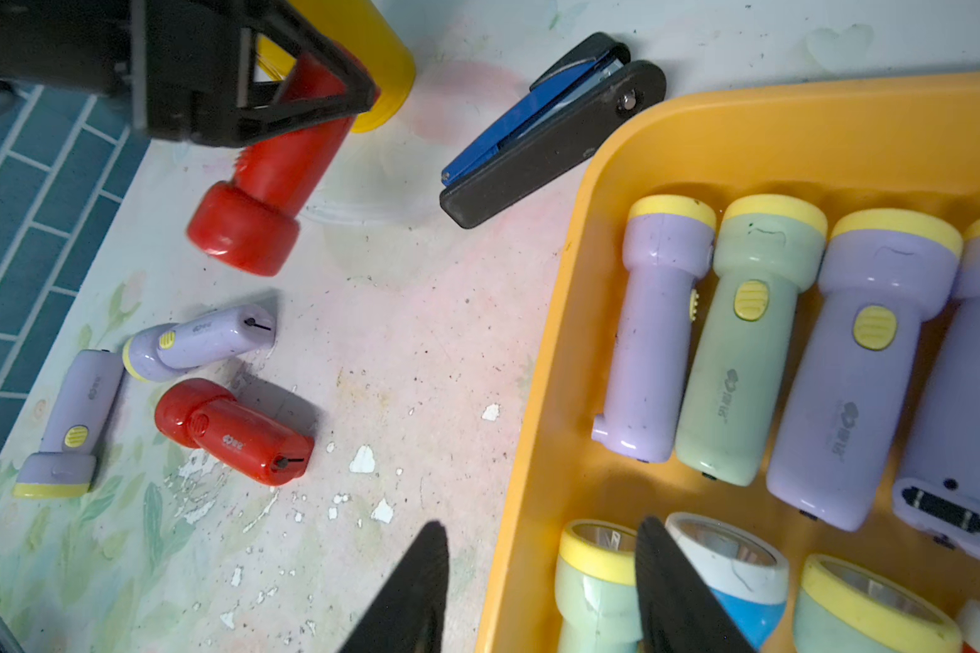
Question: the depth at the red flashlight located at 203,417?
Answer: about 12.0 inches

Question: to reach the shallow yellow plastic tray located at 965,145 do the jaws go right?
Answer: yes

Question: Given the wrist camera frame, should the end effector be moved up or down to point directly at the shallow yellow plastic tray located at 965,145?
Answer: up

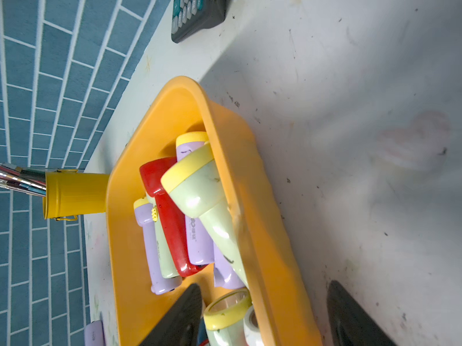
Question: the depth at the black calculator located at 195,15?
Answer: about 9.1 inches

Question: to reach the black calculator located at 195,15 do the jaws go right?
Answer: no

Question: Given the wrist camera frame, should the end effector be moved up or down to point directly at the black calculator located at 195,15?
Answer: up

